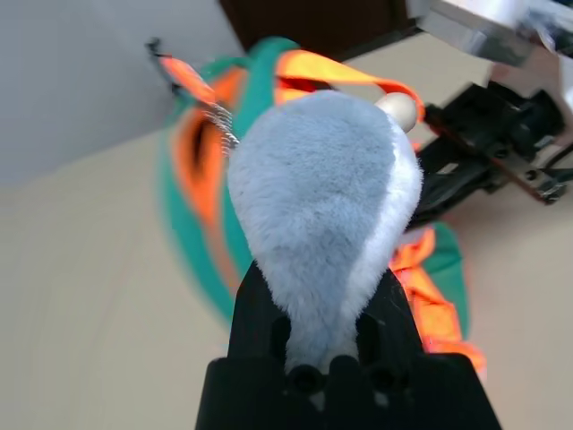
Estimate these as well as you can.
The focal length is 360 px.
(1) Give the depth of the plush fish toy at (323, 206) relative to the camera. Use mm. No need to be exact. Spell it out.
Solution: ninety-two millimetres
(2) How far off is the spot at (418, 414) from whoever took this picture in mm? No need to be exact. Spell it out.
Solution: fifty-eight millimetres
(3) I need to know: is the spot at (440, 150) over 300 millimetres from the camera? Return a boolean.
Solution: false
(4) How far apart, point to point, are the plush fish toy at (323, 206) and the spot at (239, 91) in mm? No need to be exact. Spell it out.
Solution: ninety-six millimetres
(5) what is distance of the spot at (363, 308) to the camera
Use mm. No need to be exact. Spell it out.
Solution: eighty-four millimetres
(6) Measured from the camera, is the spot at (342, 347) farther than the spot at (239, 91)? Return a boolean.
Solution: false
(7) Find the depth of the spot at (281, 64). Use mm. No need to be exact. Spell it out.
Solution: one hundred seventy-seven millimetres
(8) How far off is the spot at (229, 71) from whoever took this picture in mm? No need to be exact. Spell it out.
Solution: one hundred eighty millimetres
